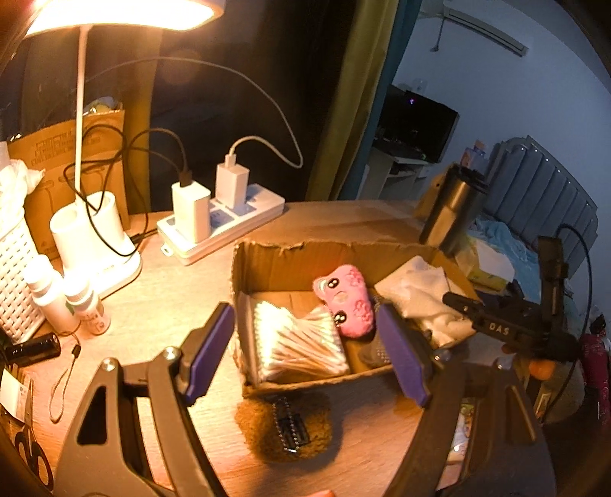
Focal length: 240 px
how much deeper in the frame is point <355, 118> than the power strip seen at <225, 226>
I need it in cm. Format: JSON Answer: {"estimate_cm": 53.9}
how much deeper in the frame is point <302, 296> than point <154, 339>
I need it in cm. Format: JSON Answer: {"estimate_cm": 8.0}
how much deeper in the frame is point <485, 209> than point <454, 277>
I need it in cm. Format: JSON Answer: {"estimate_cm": 130.8}
